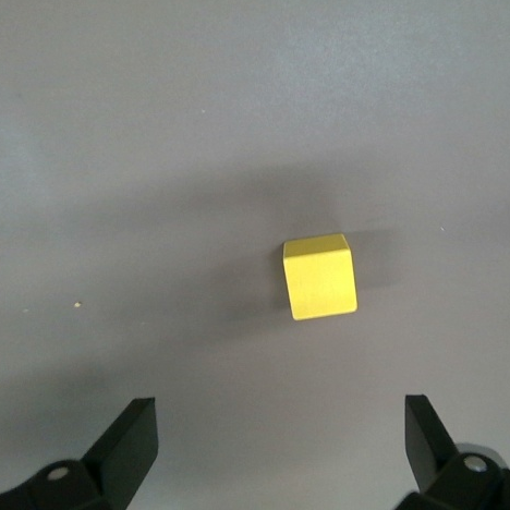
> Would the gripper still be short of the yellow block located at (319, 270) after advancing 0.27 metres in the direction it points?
No
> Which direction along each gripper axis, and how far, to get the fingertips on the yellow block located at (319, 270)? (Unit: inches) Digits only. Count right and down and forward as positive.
[0.8, -1.1, 5.7]
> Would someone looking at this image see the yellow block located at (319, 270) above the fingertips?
Yes
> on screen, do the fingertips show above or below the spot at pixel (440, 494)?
Above
